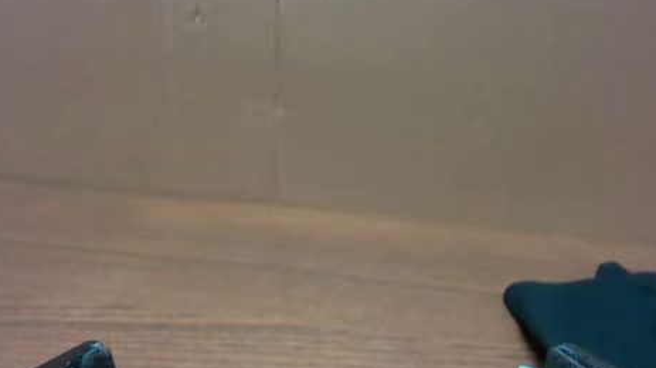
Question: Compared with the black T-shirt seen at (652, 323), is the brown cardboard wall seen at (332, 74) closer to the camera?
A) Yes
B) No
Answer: B

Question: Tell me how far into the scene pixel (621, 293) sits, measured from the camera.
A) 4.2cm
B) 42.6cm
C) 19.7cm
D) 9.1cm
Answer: B

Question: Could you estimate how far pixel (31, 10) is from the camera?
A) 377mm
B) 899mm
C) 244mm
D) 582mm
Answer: D

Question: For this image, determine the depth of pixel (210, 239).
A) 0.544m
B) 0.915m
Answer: A

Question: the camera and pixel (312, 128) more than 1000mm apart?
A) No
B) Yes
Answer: A

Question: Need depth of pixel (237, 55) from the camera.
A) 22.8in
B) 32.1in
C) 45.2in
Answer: A

